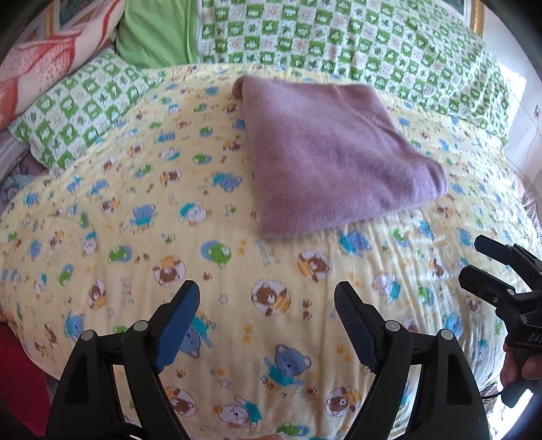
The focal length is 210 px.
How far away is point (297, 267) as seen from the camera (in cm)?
18.2

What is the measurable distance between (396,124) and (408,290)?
383mm

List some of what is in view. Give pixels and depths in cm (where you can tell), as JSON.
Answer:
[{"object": "purple knit garment", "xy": [332, 159], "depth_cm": 19.6}, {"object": "yellow bear-print bedspread", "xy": [236, 270], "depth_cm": 17.7}, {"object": "green checked pillow", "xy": [78, 112]}]

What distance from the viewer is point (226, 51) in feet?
1.27

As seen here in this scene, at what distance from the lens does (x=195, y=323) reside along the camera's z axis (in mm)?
145

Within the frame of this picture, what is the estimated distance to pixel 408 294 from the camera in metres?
0.17

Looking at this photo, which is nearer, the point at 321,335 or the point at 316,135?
the point at 321,335

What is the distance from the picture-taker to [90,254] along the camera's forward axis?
168 mm

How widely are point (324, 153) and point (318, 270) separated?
4.51 inches

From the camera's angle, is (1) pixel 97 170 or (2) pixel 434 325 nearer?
(2) pixel 434 325

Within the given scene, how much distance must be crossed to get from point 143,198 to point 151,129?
0.18 metres

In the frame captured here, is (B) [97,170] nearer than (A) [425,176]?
No

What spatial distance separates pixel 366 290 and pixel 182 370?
170 millimetres

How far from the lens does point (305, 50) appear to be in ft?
1.25

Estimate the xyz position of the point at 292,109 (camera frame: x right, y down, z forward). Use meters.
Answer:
(0.031, -0.143, 0.224)

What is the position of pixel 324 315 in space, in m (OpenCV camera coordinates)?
(0.046, 0.072, 0.155)

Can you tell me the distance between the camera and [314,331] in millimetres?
147

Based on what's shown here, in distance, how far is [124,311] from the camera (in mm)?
142
